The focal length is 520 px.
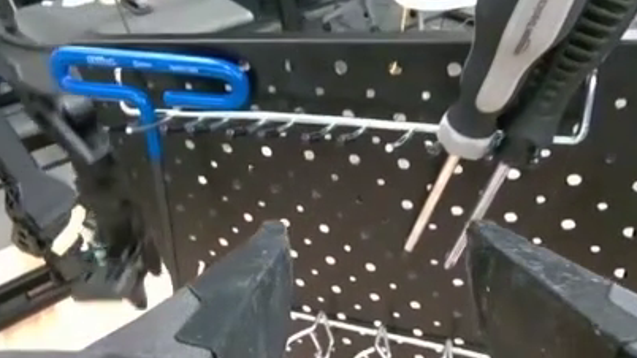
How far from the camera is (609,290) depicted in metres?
0.071

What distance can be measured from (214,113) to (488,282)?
19.7cm

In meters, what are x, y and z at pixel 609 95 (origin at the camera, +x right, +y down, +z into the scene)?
(0.114, -0.033, 0.194)

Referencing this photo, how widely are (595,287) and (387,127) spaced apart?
0.556ft

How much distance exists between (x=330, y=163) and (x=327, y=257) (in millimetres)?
68

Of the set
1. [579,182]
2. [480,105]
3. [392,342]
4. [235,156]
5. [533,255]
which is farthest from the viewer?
[392,342]

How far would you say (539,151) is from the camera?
0.631 ft

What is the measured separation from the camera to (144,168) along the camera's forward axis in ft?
1.012

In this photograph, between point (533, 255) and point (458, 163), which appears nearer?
point (533, 255)

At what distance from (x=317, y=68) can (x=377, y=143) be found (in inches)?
1.80

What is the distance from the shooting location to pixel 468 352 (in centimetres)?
30.4

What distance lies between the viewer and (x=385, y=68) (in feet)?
0.736

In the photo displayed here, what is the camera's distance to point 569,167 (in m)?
0.216

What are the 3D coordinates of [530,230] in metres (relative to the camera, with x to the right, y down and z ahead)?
(0.101, 0.024, 0.241)

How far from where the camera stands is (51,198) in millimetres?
661

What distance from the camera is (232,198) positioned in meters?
0.304
